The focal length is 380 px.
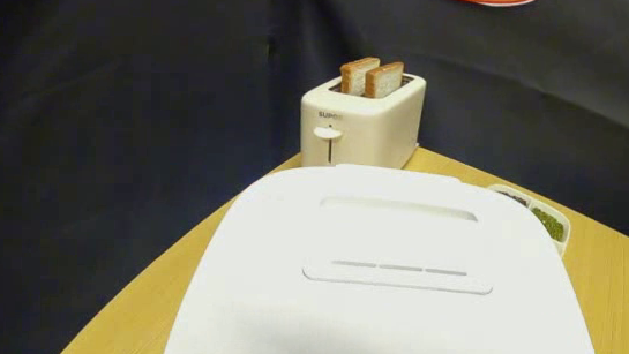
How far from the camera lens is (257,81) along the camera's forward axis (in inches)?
31.04

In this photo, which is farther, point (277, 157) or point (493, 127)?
point (277, 157)

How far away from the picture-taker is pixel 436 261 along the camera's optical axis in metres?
0.195

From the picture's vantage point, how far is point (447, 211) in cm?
23.3

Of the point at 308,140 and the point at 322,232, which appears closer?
the point at 322,232

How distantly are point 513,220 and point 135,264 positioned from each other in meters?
0.807

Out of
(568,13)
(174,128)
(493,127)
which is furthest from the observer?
(174,128)

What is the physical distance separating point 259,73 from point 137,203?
0.392 meters

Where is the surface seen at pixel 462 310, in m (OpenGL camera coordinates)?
(0.073, -0.076, -0.163)

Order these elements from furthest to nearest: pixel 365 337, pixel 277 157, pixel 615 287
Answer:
pixel 277 157, pixel 615 287, pixel 365 337

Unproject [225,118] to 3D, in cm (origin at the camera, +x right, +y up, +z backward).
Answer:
(-19.7, 15.1, -78.5)

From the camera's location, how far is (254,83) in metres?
0.787

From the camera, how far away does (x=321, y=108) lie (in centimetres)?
44.3

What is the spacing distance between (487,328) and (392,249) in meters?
0.075

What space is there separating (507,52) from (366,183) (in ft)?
1.596

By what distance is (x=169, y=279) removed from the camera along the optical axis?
39.0 cm

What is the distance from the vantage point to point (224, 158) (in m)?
0.829

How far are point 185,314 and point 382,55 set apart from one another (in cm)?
63.2

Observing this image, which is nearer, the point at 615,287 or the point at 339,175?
the point at 339,175

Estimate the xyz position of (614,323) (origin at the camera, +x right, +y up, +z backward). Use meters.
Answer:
(0.364, -0.188, -0.305)

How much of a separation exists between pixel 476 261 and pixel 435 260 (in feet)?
0.081

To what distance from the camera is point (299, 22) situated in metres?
0.724

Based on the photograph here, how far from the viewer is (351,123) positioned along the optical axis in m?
0.433
